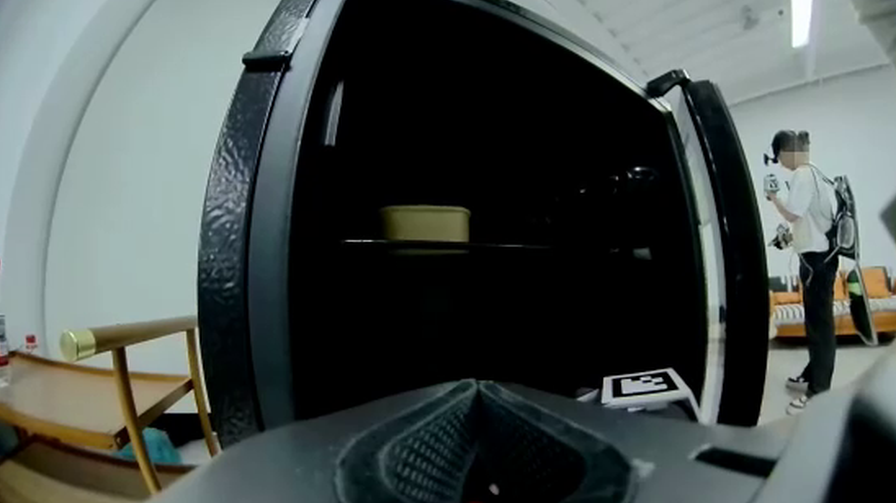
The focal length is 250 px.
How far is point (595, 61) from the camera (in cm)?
16.7
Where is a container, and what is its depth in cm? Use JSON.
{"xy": [425, 222], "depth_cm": 24.3}
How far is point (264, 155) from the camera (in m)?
0.070
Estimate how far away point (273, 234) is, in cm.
7.2
